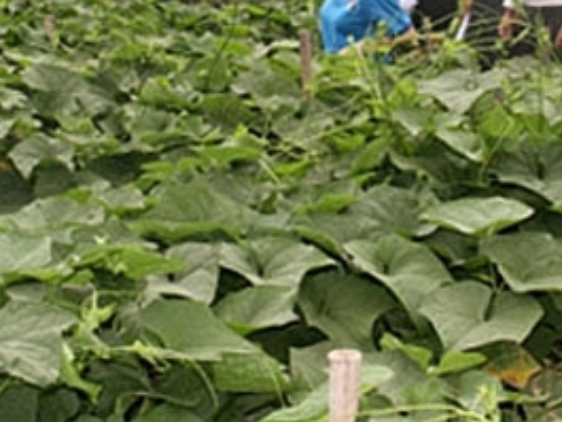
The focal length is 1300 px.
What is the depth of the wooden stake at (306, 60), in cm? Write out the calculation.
Edge pixels: (305, 27), (307, 93)
Actual size ≈ 21.0 cm
Size in the image = √((307 − 305)² + (93 − 27)²) = 66 px
Distance = focal length × actual size ÷ size in the image = 1300 × 21.0 ÷ 66 = 413.6 cm
